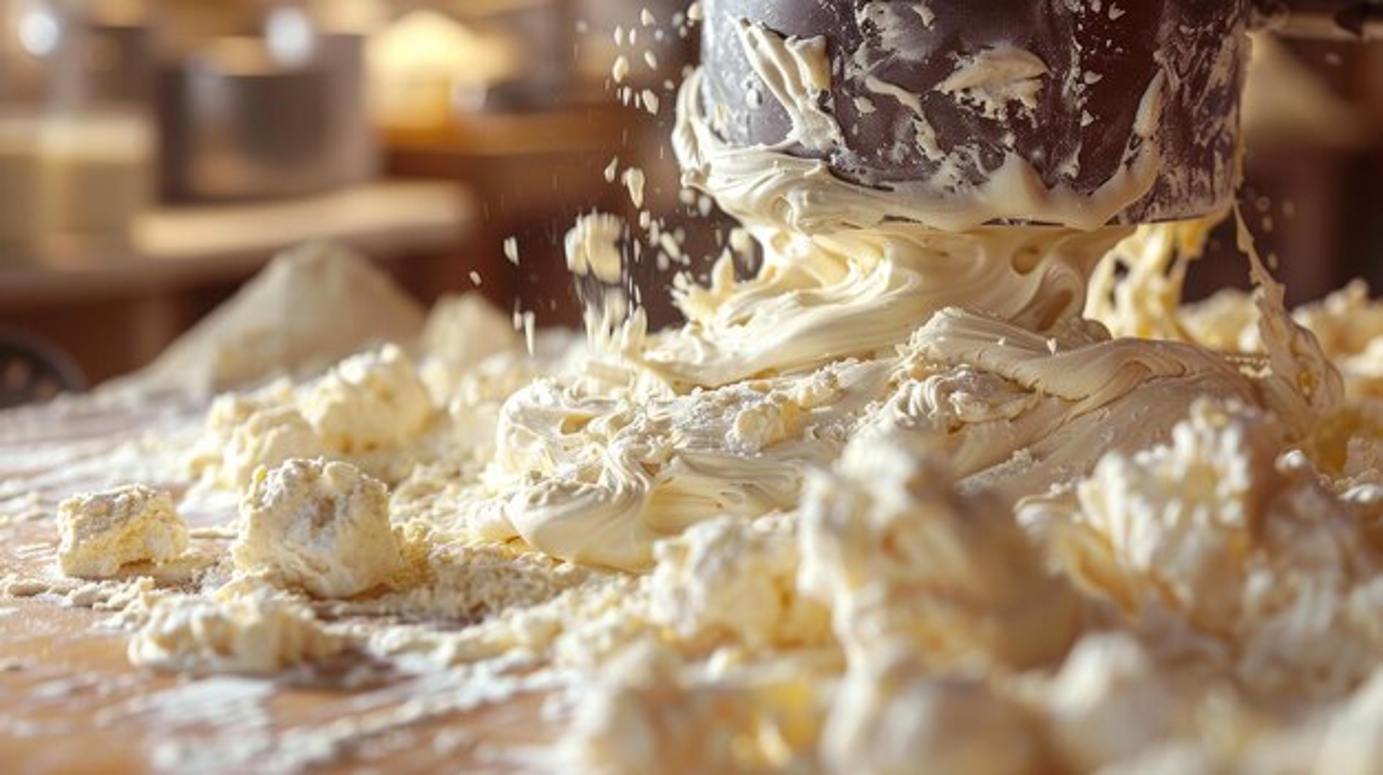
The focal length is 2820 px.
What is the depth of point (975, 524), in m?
0.59
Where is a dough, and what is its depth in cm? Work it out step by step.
Location: (230, 634)
Endpoints: (131, 639), (341, 639)
Apparent span = 341 - 131 = 210 px
Real span ≈ 4.8 cm
Depth = focal length · real span / apparent span = 2820 · 4.8 / 210 = 64.5 cm
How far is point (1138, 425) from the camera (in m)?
0.70
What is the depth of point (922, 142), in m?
0.69
